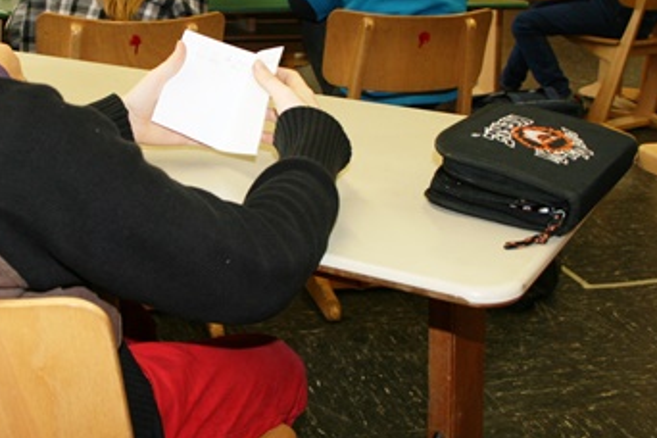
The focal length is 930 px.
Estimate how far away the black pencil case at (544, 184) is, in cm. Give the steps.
Edge pixels: (433, 145), (637, 145)
Physical span ≈ 22.6 cm
Apparent span = 637 - 433 = 204 px
Depth = focal length · physical span / apparent span = 930 · 22.6 / 204 = 103.0 cm
